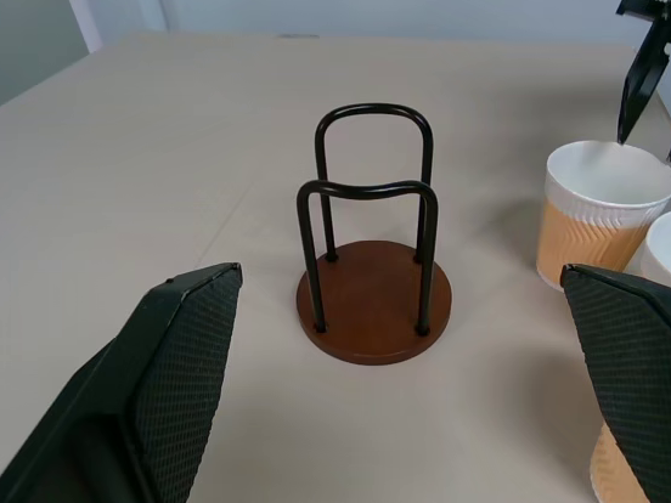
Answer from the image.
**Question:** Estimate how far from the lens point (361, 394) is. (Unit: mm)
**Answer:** 270 mm, roughly.

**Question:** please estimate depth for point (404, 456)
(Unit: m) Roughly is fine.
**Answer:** About 0.24 m.

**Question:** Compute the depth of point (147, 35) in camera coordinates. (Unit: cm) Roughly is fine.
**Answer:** About 78 cm.

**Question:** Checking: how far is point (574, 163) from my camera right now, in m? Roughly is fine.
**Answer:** 0.31 m.

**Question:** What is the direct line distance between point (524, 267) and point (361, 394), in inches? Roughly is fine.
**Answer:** Estimated: 6 in.

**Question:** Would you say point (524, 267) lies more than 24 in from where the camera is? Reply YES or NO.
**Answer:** NO

